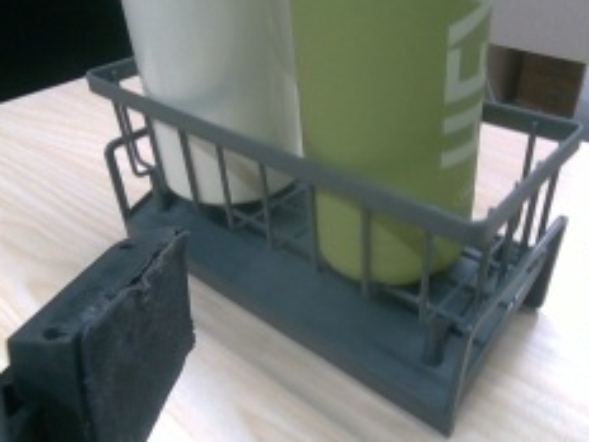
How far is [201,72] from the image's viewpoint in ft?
0.805

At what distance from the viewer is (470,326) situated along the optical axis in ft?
0.623

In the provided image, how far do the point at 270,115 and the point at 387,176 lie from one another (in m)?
0.088

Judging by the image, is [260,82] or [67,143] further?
[67,143]

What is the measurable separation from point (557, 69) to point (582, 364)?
1.963m

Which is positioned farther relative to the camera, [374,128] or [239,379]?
[239,379]

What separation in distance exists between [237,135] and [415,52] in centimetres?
8.7

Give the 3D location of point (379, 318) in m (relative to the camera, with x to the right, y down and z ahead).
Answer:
(0.039, 0.044, 0.249)

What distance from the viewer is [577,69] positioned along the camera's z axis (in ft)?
6.127

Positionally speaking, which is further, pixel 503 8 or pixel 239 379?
pixel 503 8

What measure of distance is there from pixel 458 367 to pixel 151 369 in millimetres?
144

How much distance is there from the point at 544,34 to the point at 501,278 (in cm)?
155.3

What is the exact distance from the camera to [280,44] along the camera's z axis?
24.7 centimetres

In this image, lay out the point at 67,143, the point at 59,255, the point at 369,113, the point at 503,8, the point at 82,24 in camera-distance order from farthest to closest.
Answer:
the point at 503,8 → the point at 82,24 → the point at 67,143 → the point at 59,255 → the point at 369,113

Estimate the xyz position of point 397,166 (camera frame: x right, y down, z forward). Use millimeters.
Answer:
(36, -19, 189)

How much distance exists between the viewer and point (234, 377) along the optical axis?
0.838 feet

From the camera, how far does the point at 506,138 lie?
43.1 cm

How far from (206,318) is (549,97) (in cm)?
203.0

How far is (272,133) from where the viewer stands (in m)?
0.265

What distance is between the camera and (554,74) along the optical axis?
192.6cm

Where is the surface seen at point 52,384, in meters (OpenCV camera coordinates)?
(-0.028, 0.019, 0.068)

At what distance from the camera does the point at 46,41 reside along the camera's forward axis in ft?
2.544

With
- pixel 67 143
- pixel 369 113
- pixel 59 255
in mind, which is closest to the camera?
pixel 369 113
